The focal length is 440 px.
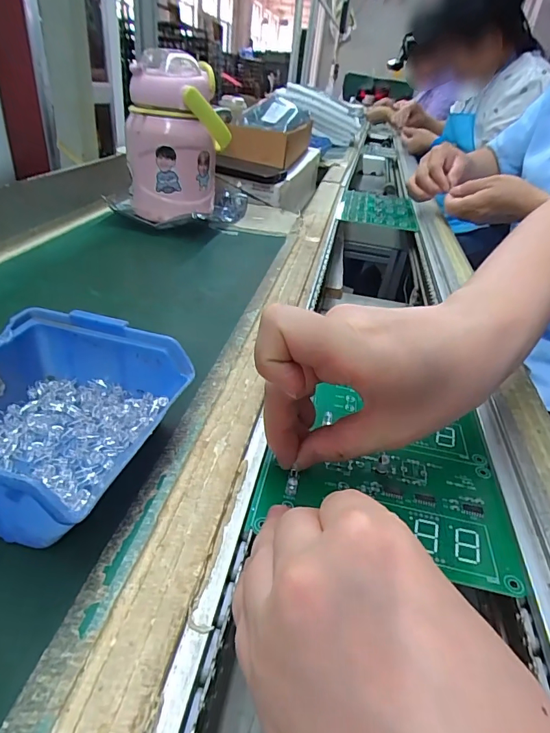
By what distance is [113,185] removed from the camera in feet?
1.775

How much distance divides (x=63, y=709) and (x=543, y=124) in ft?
2.900

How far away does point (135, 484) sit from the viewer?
200mm

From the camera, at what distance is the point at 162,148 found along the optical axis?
471mm

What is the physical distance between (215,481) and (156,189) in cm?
39.8

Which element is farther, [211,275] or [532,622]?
[211,275]

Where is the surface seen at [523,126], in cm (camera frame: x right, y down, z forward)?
(42.0, -40.5, 73.9)

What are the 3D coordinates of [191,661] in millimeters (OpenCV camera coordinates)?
(-28, 100, 148)

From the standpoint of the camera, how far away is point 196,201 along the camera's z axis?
50.7 cm

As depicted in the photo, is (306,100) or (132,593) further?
(306,100)

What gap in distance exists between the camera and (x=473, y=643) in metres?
0.104

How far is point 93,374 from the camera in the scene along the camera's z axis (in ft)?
0.788

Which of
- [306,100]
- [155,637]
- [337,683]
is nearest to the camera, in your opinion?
[337,683]

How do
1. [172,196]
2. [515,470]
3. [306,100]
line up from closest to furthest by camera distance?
[515,470]
[172,196]
[306,100]

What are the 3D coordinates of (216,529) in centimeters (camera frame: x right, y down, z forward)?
(-2.5, 7.0, 18.7)

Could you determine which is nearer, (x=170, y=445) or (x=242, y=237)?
(x=170, y=445)

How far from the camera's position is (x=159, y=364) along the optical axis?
0.224m

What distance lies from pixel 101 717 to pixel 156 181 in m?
0.483

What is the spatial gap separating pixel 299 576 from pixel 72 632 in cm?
8.6

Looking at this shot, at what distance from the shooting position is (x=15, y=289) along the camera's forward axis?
13.69 inches

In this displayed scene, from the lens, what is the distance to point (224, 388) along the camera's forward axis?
0.878 ft

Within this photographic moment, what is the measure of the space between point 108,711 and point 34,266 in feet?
1.184

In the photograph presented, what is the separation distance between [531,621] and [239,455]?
14.5 centimetres
